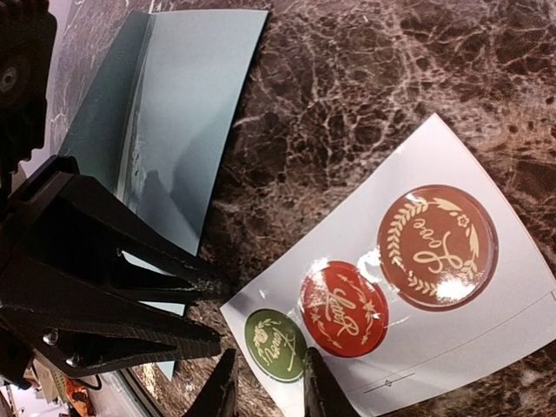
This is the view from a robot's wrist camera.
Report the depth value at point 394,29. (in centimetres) 6.7
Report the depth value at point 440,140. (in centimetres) 6.5
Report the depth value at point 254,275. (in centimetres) 11.2
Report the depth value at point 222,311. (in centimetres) 12.8
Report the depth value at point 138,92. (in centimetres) 15.9
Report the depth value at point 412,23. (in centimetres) 6.4
